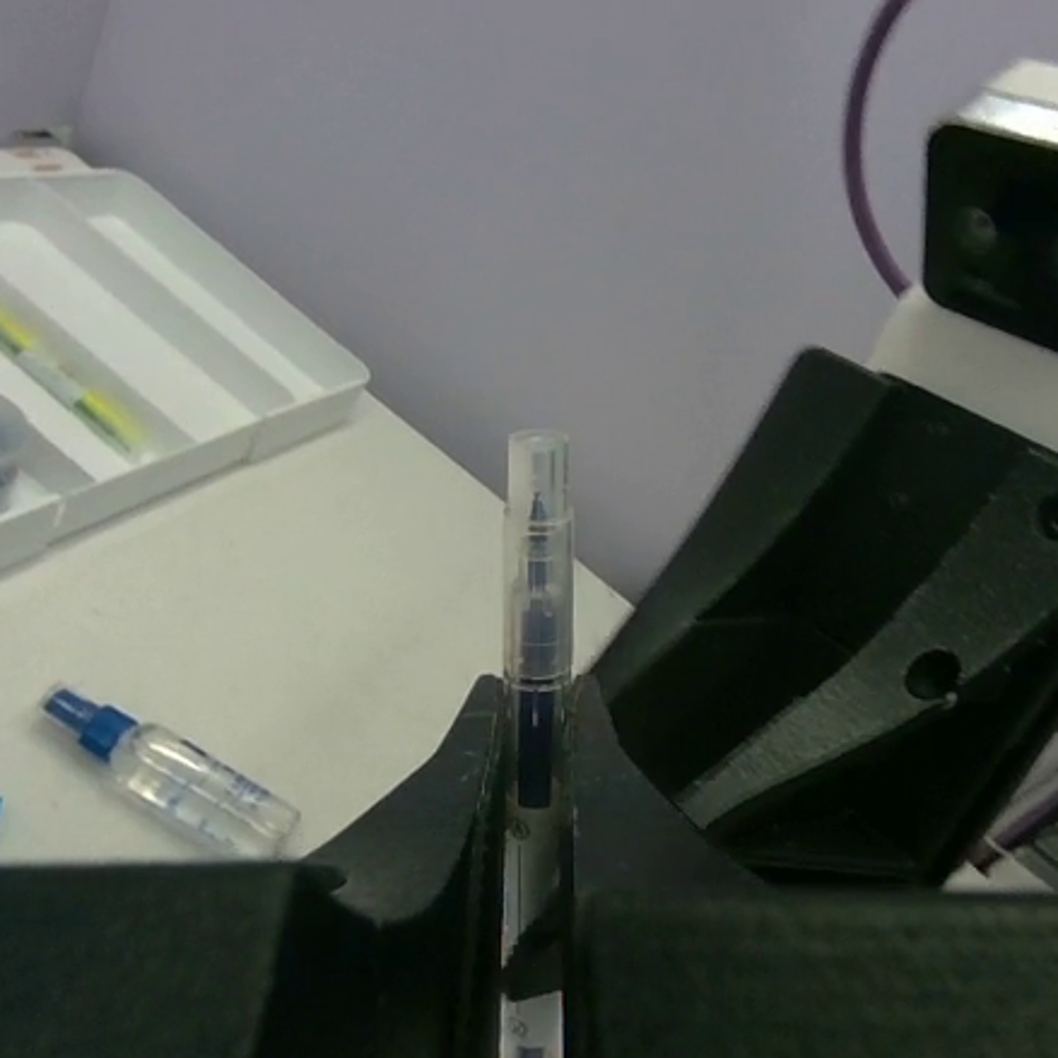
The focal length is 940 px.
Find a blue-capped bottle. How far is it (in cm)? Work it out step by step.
Location: (162, 770)
Opposite edges: (47, 701), (280, 846)
Size in the image = √((280 - 47)² + (846 - 701)²) = 274 px
Real size ≈ 12.8 cm
Distance = focal length × real size / size in the image = 940 × 12.8 / 274 = 43.9 cm
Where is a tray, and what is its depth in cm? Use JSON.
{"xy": [133, 300], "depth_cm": 69.4}
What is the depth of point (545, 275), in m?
0.763
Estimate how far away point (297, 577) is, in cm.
60.4
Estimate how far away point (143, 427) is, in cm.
60.1
